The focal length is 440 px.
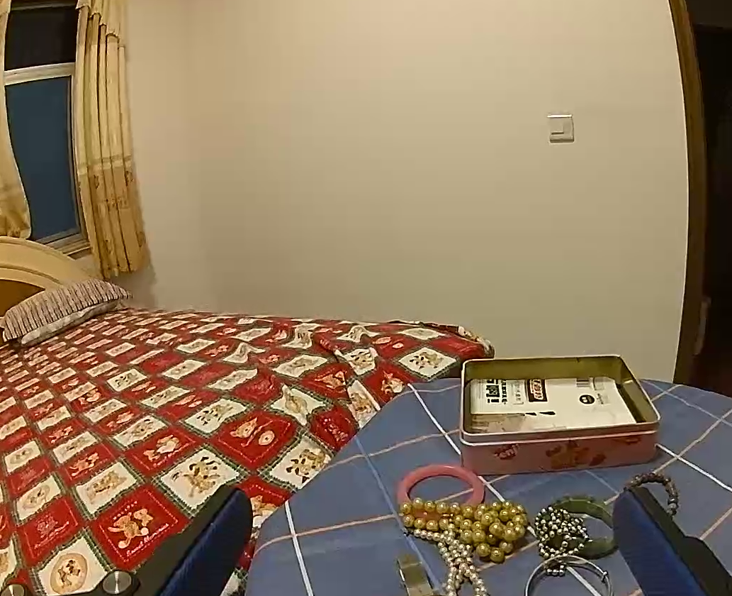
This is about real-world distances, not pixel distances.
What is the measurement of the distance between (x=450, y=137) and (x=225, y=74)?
136.3 cm

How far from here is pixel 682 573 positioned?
5.4 cm

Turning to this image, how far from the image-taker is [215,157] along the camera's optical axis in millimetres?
2260

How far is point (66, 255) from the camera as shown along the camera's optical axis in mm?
1754

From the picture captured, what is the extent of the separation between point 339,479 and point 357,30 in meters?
1.806

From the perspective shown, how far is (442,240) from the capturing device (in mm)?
1664

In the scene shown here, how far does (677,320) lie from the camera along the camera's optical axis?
1233 mm

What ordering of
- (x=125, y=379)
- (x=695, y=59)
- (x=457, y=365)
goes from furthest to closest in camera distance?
(x=695, y=59)
(x=125, y=379)
(x=457, y=365)

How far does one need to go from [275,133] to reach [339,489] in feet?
6.326

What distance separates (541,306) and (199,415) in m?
1.299

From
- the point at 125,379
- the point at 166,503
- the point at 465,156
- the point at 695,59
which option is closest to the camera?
the point at 166,503

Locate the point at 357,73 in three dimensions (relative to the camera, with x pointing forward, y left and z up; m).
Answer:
(1.677, 0.066, 0.952)

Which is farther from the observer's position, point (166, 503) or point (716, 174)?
point (716, 174)

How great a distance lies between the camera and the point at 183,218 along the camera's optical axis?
7.724 ft

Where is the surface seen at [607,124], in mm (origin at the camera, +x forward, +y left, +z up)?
(1213, -768, 611)

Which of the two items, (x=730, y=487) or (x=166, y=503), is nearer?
(x=730, y=487)

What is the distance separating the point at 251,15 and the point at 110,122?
0.882 meters

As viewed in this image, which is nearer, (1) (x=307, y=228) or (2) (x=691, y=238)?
(2) (x=691, y=238)

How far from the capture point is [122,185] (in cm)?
194.7

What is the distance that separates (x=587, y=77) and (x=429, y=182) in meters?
0.713

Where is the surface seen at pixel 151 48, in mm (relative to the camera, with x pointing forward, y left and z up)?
(1995, 1269, 1463)

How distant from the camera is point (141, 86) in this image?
2.003 meters

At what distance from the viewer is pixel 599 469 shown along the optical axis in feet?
1.134
